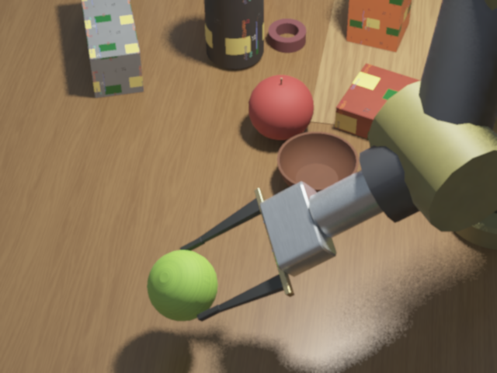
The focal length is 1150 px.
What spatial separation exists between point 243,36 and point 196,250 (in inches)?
12.95

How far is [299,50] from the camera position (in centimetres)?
159.1

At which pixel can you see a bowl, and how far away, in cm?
(317, 159), 143.4 cm

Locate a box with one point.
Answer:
(112, 47)

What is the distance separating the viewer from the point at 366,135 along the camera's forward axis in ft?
4.80

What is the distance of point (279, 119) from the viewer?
4.648ft

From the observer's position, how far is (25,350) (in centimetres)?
124.7

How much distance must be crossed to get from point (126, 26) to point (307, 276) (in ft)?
1.45

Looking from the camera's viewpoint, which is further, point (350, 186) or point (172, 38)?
point (172, 38)

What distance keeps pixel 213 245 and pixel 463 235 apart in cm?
29.3

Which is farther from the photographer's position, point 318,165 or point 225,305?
point 318,165

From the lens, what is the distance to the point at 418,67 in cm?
156.1

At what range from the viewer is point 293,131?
1.43 m

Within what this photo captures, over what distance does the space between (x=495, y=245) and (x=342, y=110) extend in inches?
10.43

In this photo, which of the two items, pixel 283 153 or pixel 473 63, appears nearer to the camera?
pixel 473 63

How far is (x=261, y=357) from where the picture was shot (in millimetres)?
1238

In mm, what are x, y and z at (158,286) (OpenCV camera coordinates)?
(-92, 102, 1174)

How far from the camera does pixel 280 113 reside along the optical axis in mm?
1414

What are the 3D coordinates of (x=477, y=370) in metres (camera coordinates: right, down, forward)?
(0.244, 0.196, 1.224)
